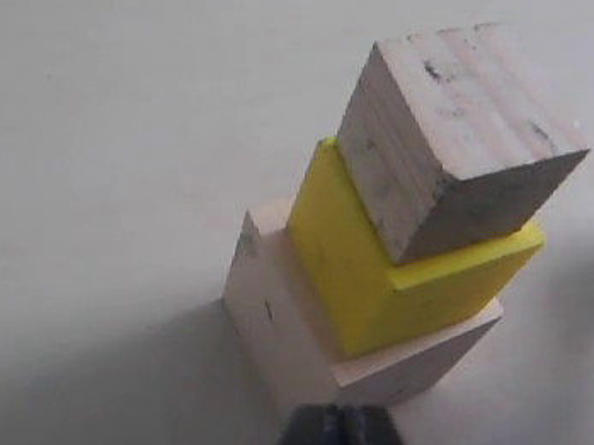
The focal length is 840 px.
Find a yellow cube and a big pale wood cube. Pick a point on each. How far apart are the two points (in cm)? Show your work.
Yellow cube: pixel (382, 304), depth ≈ 26.9 cm
Big pale wood cube: pixel (453, 147), depth ≈ 22.8 cm
Gap across the image ≈ 4.9 cm
Depth gap = 26.9 - 22.8 = 4.1 cm
Distance = sqrt(gap across the image^2 + depth gap^2) = sqrt(4.9^2 + 4.1^2) = 6.4 cm
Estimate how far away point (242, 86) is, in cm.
47.2
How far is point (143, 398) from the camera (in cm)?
36.6
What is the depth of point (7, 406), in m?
0.351
